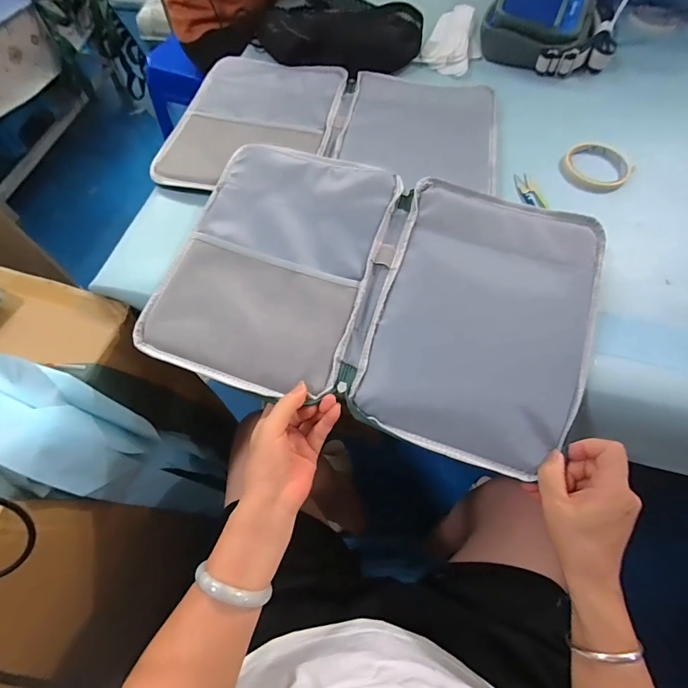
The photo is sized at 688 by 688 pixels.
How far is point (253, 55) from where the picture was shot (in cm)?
65.2

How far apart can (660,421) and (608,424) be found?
5.8cm

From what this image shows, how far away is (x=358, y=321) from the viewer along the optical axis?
0.42 metres

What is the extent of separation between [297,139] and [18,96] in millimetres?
1363

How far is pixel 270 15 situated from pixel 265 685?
35.36 inches

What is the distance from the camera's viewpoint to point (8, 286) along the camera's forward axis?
47.9cm

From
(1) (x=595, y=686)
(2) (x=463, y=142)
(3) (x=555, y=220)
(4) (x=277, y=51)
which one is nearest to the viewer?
(1) (x=595, y=686)

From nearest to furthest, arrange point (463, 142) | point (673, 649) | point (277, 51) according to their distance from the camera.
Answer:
point (463, 142)
point (277, 51)
point (673, 649)

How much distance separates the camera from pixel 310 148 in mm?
537

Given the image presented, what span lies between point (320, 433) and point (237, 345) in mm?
136

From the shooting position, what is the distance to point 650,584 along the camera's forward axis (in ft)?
3.12

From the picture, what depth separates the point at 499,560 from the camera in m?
0.53

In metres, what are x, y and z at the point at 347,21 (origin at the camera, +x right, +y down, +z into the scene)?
(0.005, -0.512, 0.597)

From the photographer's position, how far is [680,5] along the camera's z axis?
2.139 ft

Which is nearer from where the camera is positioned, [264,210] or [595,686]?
[595,686]

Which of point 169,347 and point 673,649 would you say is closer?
point 169,347

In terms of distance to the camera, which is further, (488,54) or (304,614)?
(488,54)

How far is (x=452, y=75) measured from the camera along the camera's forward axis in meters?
0.63

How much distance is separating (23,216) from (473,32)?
156.7cm

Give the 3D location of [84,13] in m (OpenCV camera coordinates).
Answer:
(-0.920, -1.172, 1.333)

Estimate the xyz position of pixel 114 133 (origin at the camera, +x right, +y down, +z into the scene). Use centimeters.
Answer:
(-93.0, -85.5, 152.5)

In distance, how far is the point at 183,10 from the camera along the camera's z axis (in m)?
0.82

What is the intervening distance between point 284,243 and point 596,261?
0.35 metres
